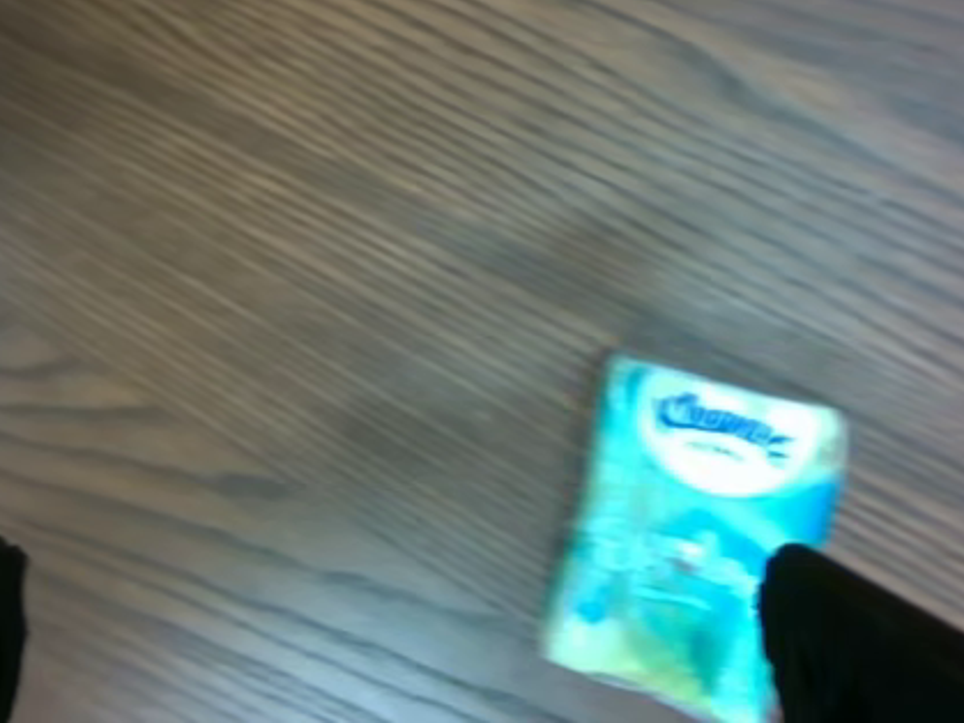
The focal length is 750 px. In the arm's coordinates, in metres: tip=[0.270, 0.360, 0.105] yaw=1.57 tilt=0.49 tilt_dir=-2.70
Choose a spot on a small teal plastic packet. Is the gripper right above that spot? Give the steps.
Small teal plastic packet: pixel (716, 480)
Going straight down, the gripper lands at: (503, 439)
Gap right in the picture ≈ 0.051 m
Gap up in the picture ≈ -0.003 m
Picture right, in the arm's axes = (cos(yaw), sin(yaw)) = (cos(1.57), sin(1.57)) = (0.001, 1.000)
Picture up, in the arm's axes = (-sin(yaw), cos(yaw)) = (-1.000, 0.001)
Move = gap right * picture right + gap up * picture up = 0.051 * (0.001, 1.000) + (-0.003) * (-1.000, 0.001) = (0.003, 0.051) m
New position = tip + move = (0.270, 0.360) + (0.003, 0.051) = (0.273, 0.411) m
Length of the move = sqrt(0.003^2 + 0.051^2) = 0.051 m
Lined up (within 0.02 m)? 0.051 >= 0.02, so no
